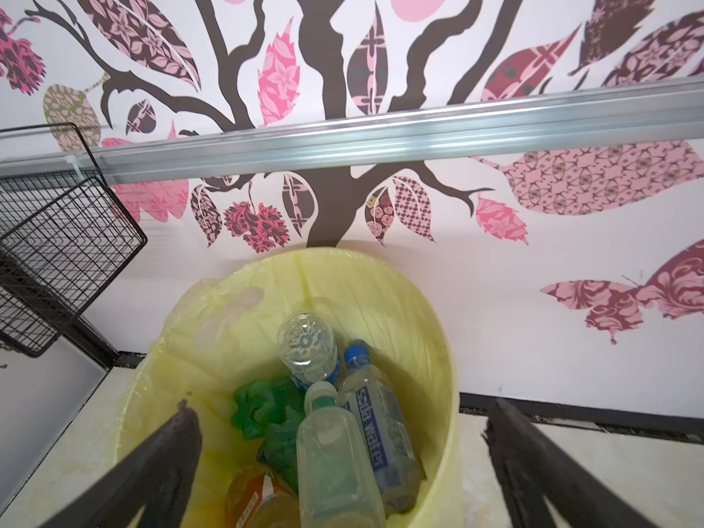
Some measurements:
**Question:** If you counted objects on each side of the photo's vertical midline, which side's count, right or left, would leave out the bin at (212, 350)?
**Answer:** Right

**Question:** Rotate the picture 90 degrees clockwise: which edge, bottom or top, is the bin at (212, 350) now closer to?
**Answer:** Top

